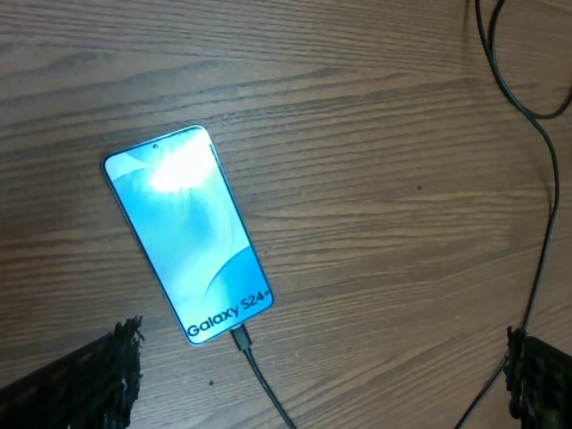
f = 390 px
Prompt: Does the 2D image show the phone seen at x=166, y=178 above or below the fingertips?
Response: above

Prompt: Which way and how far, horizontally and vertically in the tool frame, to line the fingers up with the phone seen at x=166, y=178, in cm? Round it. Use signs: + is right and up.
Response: -12, -3

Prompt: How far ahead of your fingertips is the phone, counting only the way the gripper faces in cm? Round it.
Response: 19

